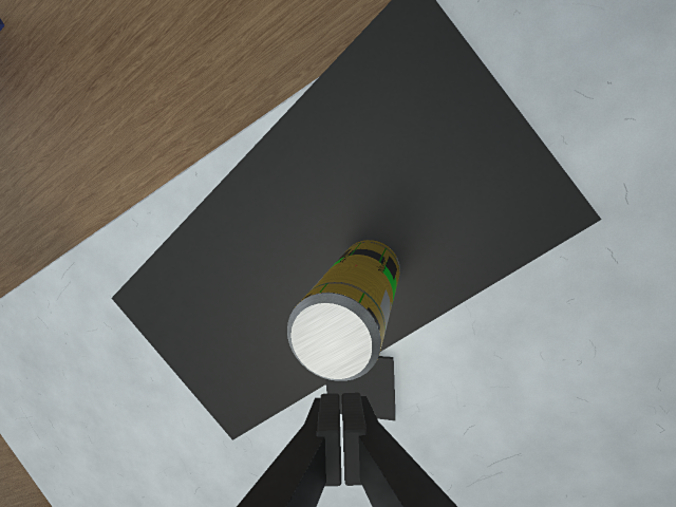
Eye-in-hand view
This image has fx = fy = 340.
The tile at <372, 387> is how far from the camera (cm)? ~33.2 cm
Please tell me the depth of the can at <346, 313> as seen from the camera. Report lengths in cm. ~17.2 cm
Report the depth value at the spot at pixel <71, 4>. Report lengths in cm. ~132.1 cm
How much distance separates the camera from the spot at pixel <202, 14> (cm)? ~120.2 cm
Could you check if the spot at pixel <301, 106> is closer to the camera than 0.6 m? yes
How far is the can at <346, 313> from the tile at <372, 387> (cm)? ~19.2 cm
